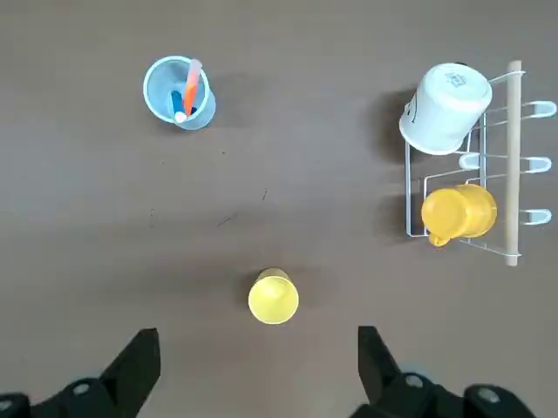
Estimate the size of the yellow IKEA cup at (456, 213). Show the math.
Physical size ≈ 9.6 cm
Endpoints: (422, 222), (495, 203)
Size in the image = sqrt((495 - 422)^2 + (222 - 203)^2) = 75 px
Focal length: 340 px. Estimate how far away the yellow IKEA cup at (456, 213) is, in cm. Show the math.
Distance = focal length * physical size / size in the image = 340 * 9.6 / 75 = 43.5 cm
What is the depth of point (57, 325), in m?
0.593
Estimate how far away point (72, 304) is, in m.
0.590
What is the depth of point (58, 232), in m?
0.575
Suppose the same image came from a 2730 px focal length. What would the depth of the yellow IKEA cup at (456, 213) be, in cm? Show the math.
Distance = focal length * physical size / size in the image = 2730 * 9.6 / 75 = 349.4 cm
